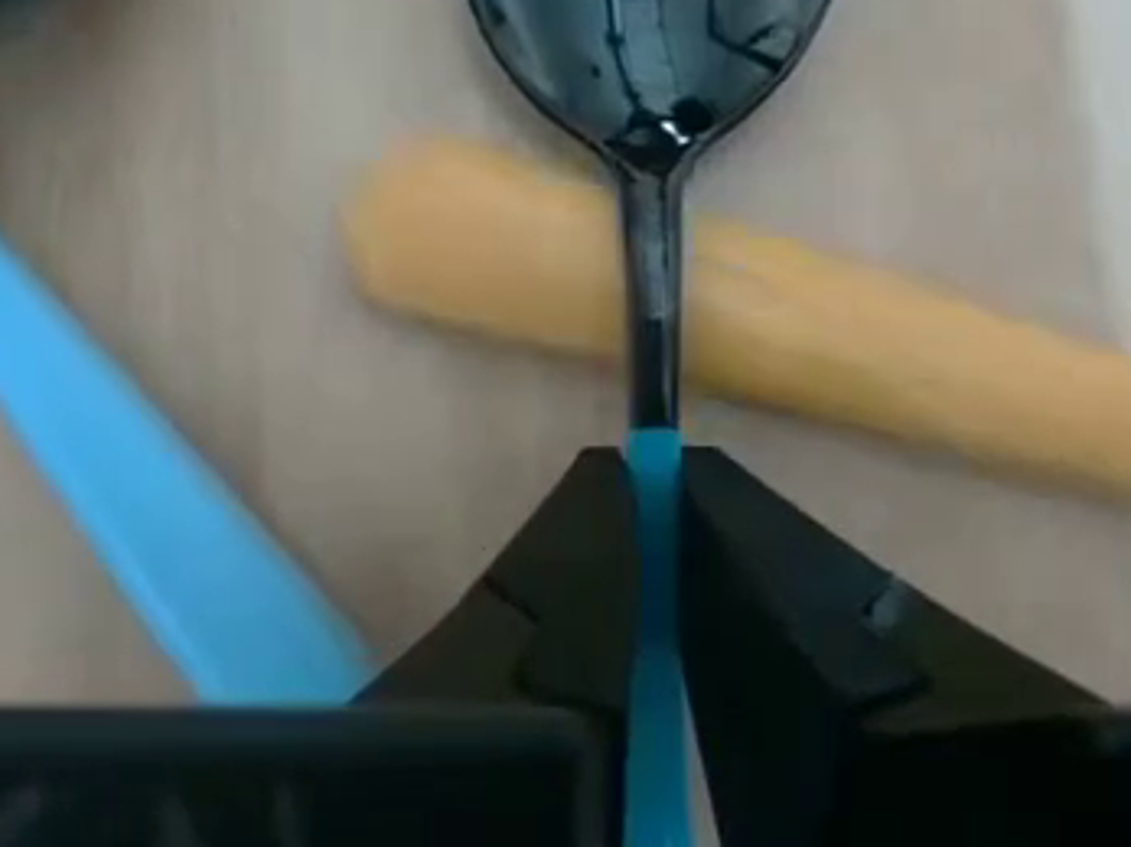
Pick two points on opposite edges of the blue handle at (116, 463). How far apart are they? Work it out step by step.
Physical size ≈ 1.2 cm
Opposite edges: (70, 505), (165, 421)
Size in pixels = √((165 − 70)² + (505 − 421)²) = 127 px
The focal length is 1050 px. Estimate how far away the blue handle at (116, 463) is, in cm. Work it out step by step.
Depth = focal length × physical size / size in pixels = 1050 × 1.2 / 127 = 9.9 cm
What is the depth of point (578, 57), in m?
0.10
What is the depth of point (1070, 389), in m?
0.10
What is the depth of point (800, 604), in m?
0.07
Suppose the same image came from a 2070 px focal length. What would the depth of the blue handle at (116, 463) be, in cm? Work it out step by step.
Depth = focal length × physical size / size in pixels = 2070 × 1.2 / 127 = 19.6 cm
